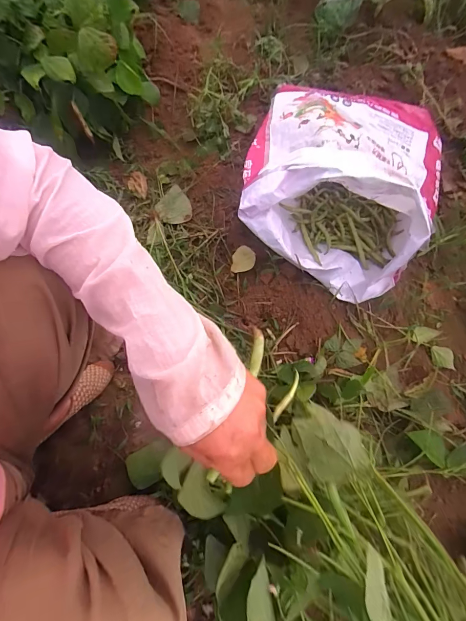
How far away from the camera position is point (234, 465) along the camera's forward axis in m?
0.246

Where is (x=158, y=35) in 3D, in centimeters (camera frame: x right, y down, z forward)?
(-22.7, -83.9, 97.0)

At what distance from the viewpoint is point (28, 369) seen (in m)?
0.321

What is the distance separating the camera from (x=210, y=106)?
33.41 inches

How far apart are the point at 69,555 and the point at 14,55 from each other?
986 millimetres

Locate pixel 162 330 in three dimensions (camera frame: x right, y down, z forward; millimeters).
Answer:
(-56, 16, 252)

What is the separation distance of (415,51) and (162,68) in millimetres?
779

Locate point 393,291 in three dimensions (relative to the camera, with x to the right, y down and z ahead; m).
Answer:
(0.359, -0.043, 0.712)

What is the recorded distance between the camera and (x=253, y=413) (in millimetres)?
257

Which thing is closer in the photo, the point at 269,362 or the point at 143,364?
the point at 143,364

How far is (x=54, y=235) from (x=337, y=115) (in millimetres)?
683

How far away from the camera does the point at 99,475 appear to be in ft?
1.923

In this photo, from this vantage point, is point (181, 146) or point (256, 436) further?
point (181, 146)

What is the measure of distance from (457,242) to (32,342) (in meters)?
0.852

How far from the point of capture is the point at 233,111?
84.9 cm

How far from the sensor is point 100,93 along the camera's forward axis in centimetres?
76.0

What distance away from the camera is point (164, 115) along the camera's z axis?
3.129 feet

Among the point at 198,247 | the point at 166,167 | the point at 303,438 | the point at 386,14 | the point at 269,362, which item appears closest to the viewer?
the point at 303,438

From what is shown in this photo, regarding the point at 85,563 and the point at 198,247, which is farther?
the point at 198,247

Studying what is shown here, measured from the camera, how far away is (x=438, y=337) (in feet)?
2.160

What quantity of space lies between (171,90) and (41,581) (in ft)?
3.700

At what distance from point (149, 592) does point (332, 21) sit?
1314 mm

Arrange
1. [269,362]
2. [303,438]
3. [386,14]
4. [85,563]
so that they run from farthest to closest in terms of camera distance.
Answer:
[386,14], [269,362], [303,438], [85,563]
